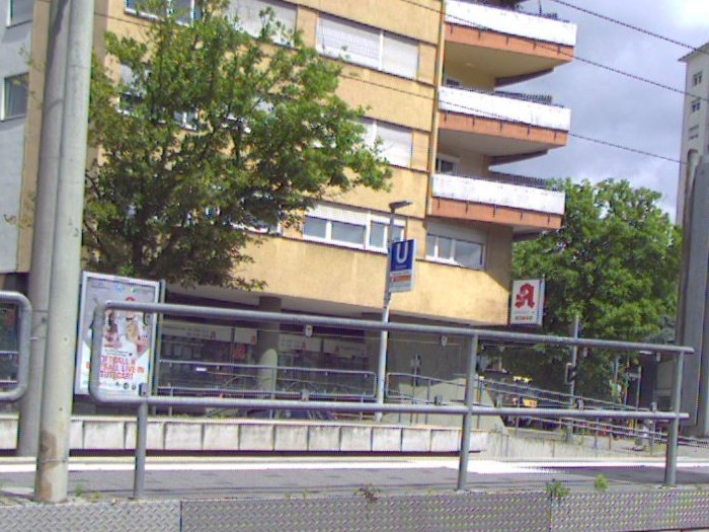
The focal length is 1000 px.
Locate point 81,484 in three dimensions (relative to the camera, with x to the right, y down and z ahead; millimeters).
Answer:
(-1397, 1064, 4932)

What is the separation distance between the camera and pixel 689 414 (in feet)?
22.5

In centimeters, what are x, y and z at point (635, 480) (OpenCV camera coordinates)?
(185, 136, 659)

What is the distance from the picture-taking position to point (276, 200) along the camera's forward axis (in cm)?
2590

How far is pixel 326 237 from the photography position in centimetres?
3161

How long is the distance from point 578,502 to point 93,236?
66.4 feet

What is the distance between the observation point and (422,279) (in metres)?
33.4

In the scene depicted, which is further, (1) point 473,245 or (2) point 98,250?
(1) point 473,245

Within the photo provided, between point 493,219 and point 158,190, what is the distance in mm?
14276

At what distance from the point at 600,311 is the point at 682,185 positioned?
34.2 meters

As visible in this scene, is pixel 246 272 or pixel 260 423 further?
pixel 246 272

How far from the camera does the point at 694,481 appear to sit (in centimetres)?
672

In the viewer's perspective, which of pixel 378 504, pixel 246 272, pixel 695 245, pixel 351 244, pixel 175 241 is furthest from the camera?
pixel 351 244

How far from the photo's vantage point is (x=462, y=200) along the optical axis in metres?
33.9

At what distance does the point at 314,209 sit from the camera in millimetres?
31549

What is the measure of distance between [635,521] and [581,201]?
37.3 m

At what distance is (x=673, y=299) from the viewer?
7.00 meters

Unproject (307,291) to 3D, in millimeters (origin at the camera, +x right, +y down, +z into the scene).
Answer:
(-1508, 758, 31192)

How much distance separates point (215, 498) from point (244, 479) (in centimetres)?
100

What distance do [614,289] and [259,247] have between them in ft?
59.4

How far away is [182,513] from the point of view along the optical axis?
458cm

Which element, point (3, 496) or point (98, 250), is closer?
point (3, 496)

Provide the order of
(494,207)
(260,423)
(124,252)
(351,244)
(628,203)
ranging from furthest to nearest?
(628,203), (494,207), (351,244), (124,252), (260,423)
